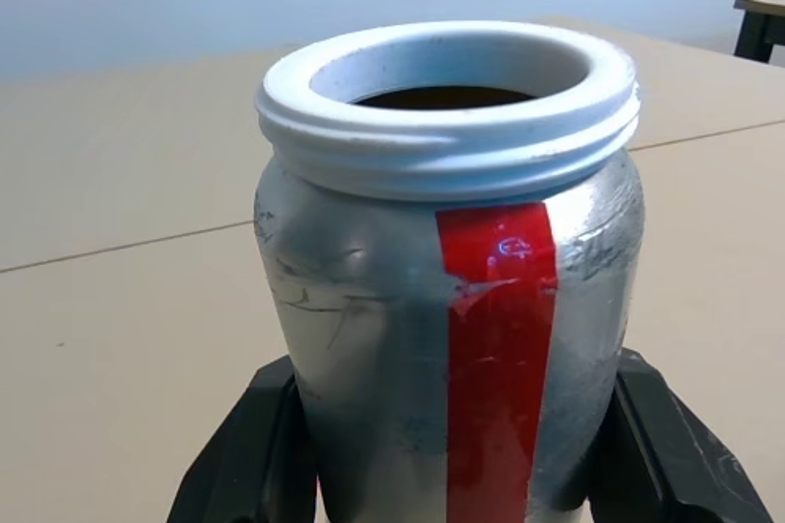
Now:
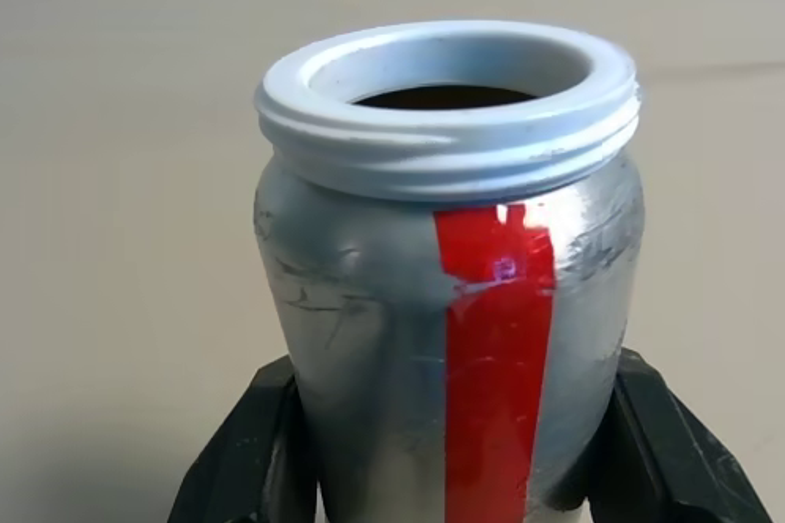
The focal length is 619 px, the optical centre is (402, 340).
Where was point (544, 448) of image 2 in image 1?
on the gripper
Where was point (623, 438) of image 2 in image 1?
on the gripper
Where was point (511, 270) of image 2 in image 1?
moved
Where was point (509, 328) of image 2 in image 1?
on the gripper
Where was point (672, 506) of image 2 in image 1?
on the gripper
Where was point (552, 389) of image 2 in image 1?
on the gripper
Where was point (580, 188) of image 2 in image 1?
on the gripper
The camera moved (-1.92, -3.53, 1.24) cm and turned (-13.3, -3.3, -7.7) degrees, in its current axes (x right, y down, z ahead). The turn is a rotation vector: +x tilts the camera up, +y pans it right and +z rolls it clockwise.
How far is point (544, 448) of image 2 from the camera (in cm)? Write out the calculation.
In image 1: it moves with the camera, so can't triangulate
Depth by eye: about 8.4 cm
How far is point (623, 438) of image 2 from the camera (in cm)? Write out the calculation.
In image 1: it moves with the camera, so can't triangulate
Depth by eye: about 8.8 cm
